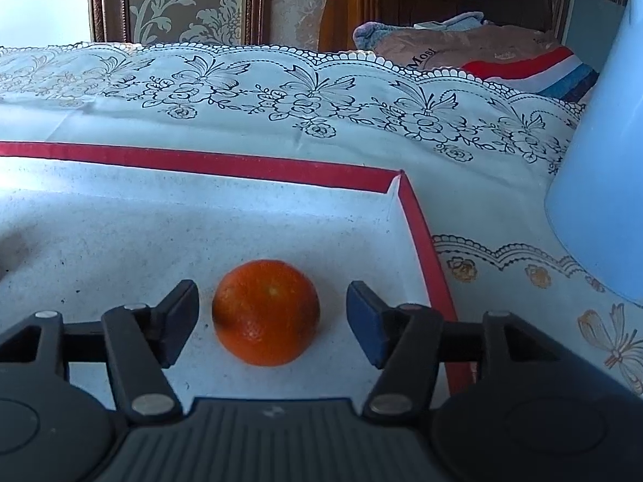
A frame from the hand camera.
Edge to edge, the orange @ column 264, row 305 spans 0.04 m.
The orange @ column 264, row 305 appears at a camera distance of 0.15 m.
